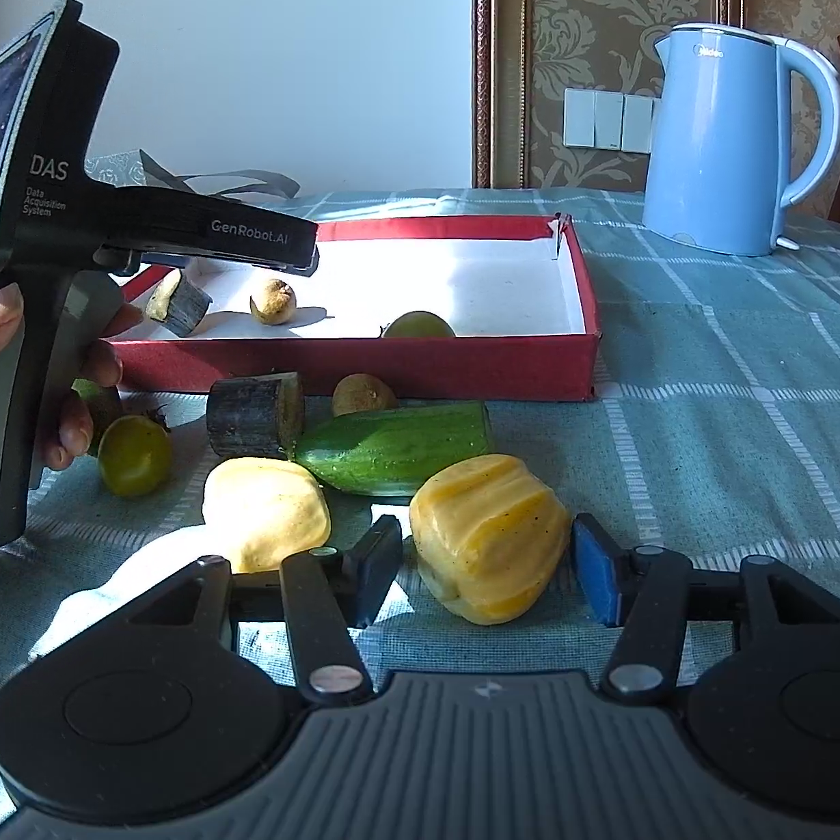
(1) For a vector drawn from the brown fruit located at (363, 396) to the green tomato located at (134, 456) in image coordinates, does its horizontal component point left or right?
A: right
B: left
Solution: B
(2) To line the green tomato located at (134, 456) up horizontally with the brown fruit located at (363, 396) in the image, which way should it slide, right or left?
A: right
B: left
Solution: A
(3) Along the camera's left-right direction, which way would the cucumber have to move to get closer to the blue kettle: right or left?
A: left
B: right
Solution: B
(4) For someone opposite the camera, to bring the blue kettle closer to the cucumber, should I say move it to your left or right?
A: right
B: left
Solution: A
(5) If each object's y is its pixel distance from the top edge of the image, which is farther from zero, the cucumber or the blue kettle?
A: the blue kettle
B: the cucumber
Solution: B
